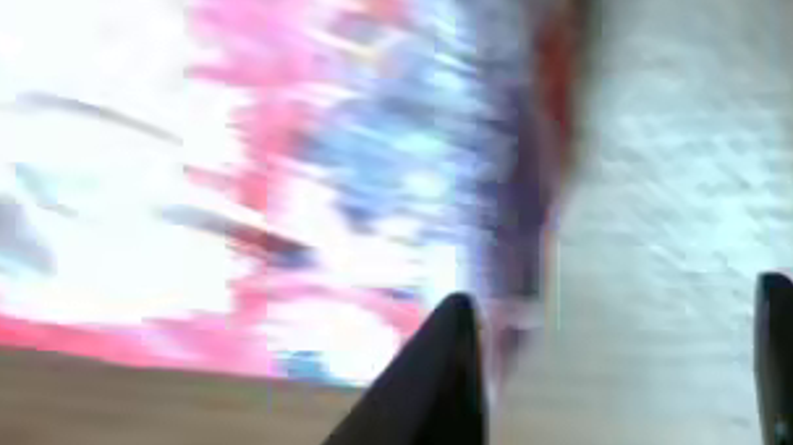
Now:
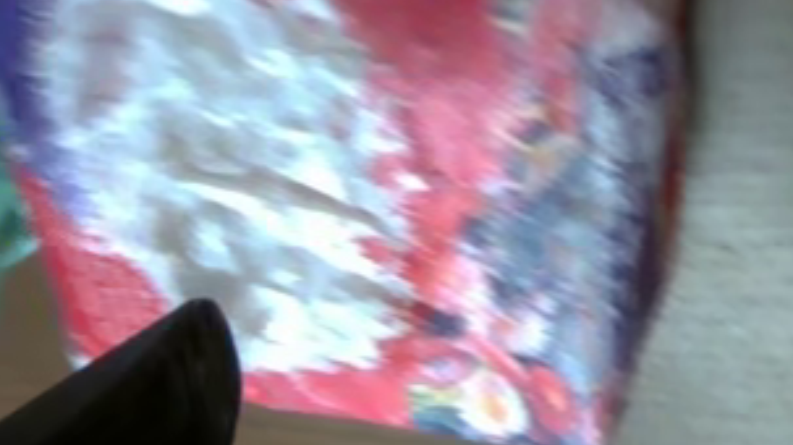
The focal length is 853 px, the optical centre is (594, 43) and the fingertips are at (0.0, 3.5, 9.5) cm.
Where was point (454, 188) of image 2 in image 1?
[279, 101]
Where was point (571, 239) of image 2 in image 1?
[424, 153]
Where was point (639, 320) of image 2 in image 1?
[528, 241]
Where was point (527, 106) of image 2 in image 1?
out of view
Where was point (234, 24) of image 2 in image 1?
out of view
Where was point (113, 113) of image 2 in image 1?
out of view
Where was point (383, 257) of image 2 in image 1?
[213, 184]
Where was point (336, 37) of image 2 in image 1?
out of view
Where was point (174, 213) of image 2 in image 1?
out of view
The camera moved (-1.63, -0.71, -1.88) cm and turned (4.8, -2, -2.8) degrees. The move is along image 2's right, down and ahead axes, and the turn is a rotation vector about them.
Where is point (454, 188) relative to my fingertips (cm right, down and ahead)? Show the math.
Match in image 1: (279, 101)
Lens distortion: small
Without the rotation = (279, 101) rotated by (-4.8, 2, 2.8) degrees = (306, 157)
Disparity in x = 306 - 454 = -148 px
Pixels from centre = 306 - 594 = -288 px
Depth = (focal length · move right - pixels from centre · move ahead) / disparity = (853 · (-1.63) - (-288) · (-1.88)) / (-148) = (-1390.39 - 541.44) / (-148) = -1931.83 / (-148) = 13.1 cm
Right of the camera = (x - centre x) · depth / focal length = (454 - 594) · 13.1 / 853 = -2.2 cm
Down from the camera = (y - centre y) · depth / focal length = (188 - 43) · 13.1 / 853 = 2.2 cm
Offset = (right, down, depth) - fingertips = (-2.2, 2.2, 13.1) - (0.0, 3.5, 9.5) = (-2.2, -1.3, 3.6) cm
Between the fingers? no
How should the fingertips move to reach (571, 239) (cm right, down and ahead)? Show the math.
Match in image 1: (424, 153)
Lens distortion: small
Without the rotation = (424, 153) rotated by (-4.8, 2, 2.8) degrees = (446, 218)
Disparity in x = 446 - 571 = -125 px
Pixels from centre = 446 - 594 = -148 px
Depth = (focal length · move right - pixels from centre · move ahead) / disparity = (853 · (-1.63) - (-148) · (-1.88)) / (-125) = (-1390.39 - 278.24) / (-125) = -1668.63 / (-125) = 13.3 cm
Right of the camera = (x - centre x) · depth / focal length = (571 - 594) · 13.3 / 853 = -0.4 cm
Down from the camera = (y - centre y) · depth / focal length = (239 - 43) · 13.3 / 853 = 3.1 cm
Offset = (right, down, depth) - fingertips = (-0.4, 3.1, 13.3) - (0.0, 3.5, 9.5) = (-0.4, -0.4, 3.8) cm
Between the fingers? no
